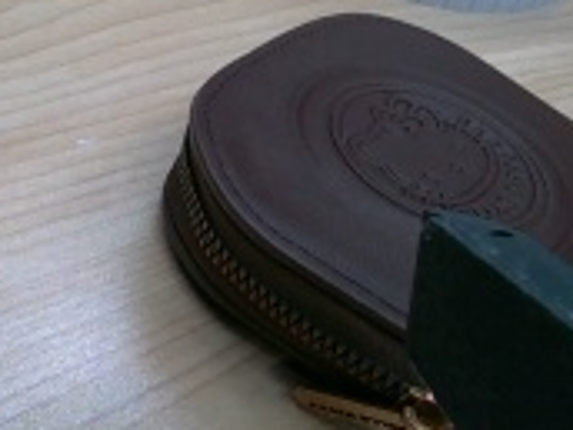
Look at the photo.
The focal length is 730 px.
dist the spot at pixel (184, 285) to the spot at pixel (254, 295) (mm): 25
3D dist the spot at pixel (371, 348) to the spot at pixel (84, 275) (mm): 60
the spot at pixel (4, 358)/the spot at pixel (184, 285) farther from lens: spot at pixel (184, 285)
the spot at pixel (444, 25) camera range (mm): 273
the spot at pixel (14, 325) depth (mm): 134
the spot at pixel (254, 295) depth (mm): 137
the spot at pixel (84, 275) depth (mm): 148
